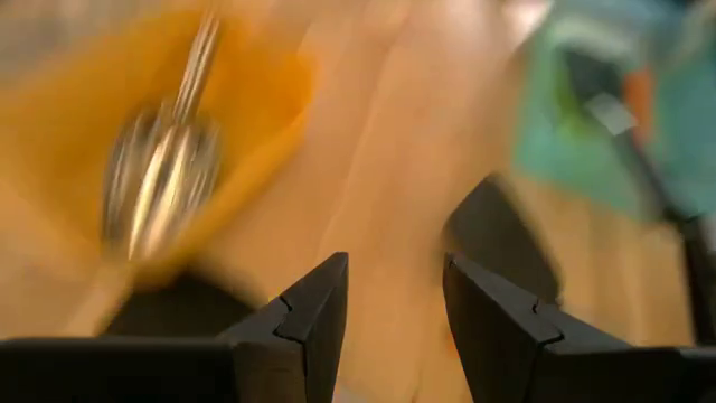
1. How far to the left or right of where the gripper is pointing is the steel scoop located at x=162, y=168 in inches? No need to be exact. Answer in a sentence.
Measured sideways from the fingers, the position of the steel scoop located at x=162, y=168 is 6 in left.
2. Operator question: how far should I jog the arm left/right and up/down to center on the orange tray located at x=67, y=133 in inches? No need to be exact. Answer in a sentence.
Pointing the fingers straight at the orange tray located at x=67, y=133 calls for a shift of 9 in left and 1 in up.
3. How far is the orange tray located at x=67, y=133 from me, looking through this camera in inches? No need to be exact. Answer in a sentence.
The picture puts the orange tray located at x=67, y=133 at a depth of 10 in.
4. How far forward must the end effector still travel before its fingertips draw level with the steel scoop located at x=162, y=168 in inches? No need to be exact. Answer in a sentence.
For the fingertips to be even with the steel scoop located at x=162, y=168, the arm must advance 6 in.
